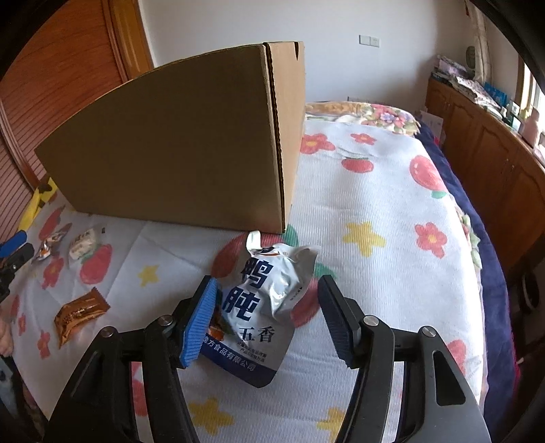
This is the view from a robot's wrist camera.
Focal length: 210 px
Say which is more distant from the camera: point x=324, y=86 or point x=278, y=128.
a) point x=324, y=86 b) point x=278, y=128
a
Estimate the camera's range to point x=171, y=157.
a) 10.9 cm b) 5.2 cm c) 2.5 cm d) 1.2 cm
a
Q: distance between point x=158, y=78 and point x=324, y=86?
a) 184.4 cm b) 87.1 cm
a
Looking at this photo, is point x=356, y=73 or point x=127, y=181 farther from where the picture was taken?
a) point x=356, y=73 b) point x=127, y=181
a
